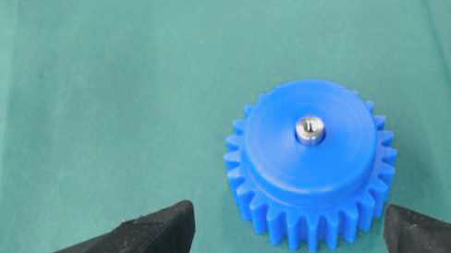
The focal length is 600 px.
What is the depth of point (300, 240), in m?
0.290
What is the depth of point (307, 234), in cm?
27.7
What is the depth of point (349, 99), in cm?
27.3
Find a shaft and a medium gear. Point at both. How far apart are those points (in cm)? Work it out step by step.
Shaft: at (310, 129), depth ≈ 26.0 cm
Medium gear: at (310, 168), depth ≈ 25.7 cm
Difference across the image ≈ 1.7 cm
Depth difference = 26.0 − 25.7 = 0.3 cm
Distance = √(difference across the image² + depth difference²) = √(1.7² + 0.3²) = 1.7 cm
